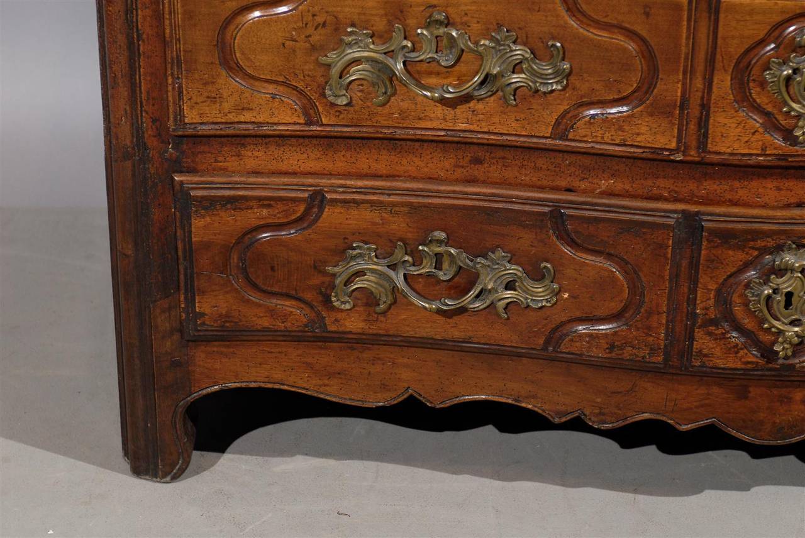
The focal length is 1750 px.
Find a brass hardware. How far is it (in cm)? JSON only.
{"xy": [447, 57], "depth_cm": 158.4}
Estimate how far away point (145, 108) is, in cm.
164.9
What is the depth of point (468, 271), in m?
1.665
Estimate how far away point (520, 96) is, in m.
1.591
